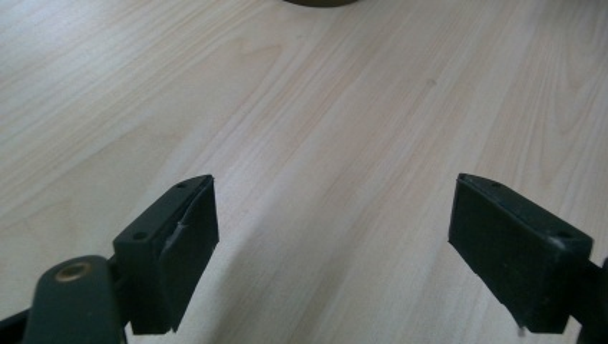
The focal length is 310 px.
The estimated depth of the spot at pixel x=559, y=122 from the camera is 186 millimeters.
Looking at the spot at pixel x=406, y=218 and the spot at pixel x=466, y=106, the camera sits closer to the spot at pixel x=406, y=218.
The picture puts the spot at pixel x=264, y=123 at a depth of 161 millimeters.
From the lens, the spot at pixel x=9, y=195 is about 130 millimeters away.
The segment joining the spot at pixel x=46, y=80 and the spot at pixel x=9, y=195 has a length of 61 millimeters.
